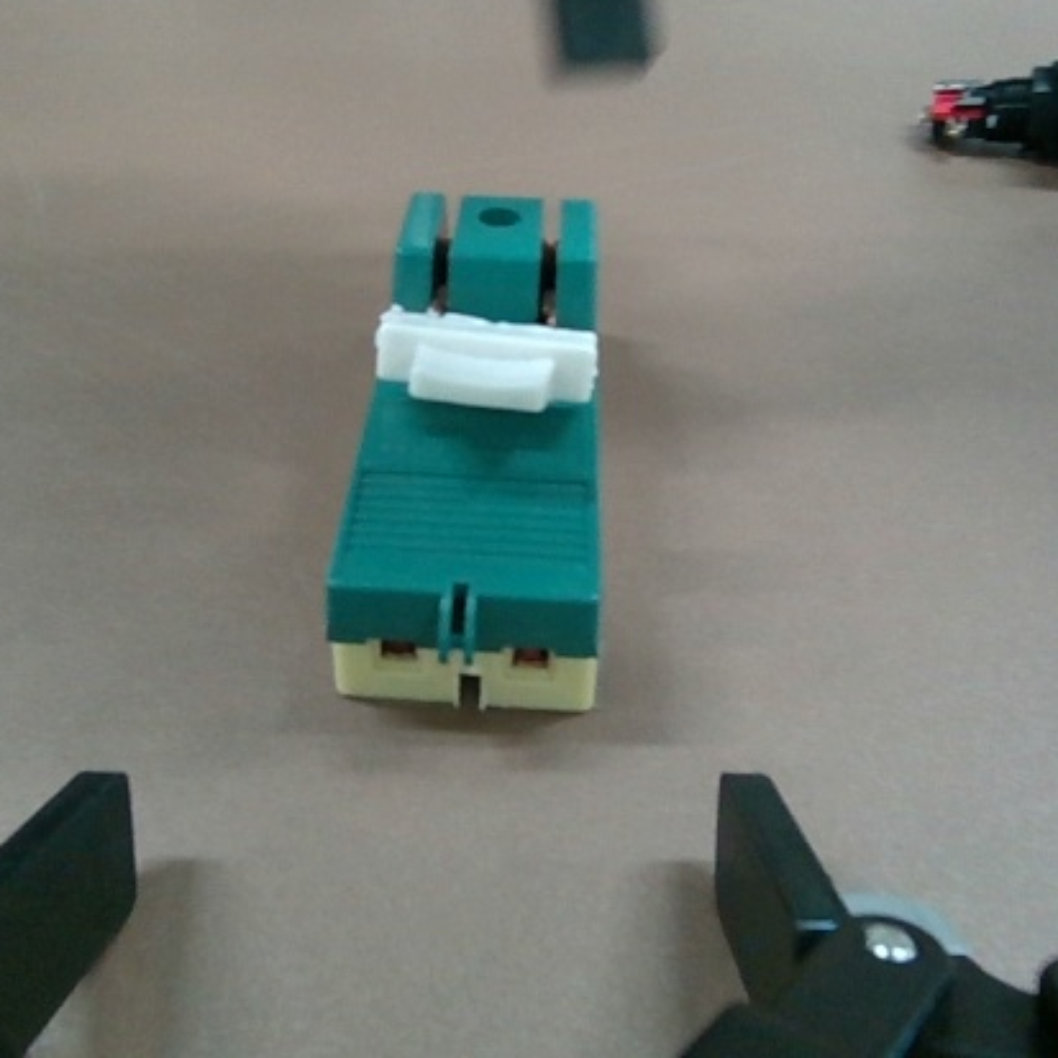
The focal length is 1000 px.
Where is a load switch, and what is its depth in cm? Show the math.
Position in the image: (475, 511)
Edge pixels: (358, 445), (599, 457)
Size in the image = √((599 − 358)² + (457 − 445)²) = 241 px
Real size ≈ 4.3 cm
Distance = focal length × real size ÷ size in the image = 1000 × 4.3 ÷ 241 = 17.8 cm
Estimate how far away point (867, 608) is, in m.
0.187
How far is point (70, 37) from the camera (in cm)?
44.7
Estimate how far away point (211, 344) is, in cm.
25.4
